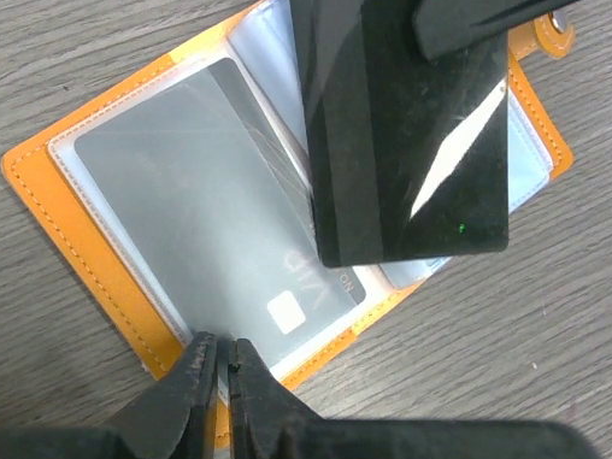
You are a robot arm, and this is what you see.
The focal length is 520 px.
Operator: Because of the grey card located at (200,200), which side of the frame is the safe lane, left or right?
Robot: Right.
Operator: Judged from the camera's view, is the sentence 'the black credit card located at (405,128) is not on the gripper's left' true or false?
Robot: True.
Operator: If the wrist turned the camera away from the grey card located at (200,200), would it be turning left or right?
Robot: Right.
Operator: With a dark bar growing down from the image's top, would the black credit card located at (405,128) stay uncovered longer than the grey card located at (200,200)?
Robot: No.
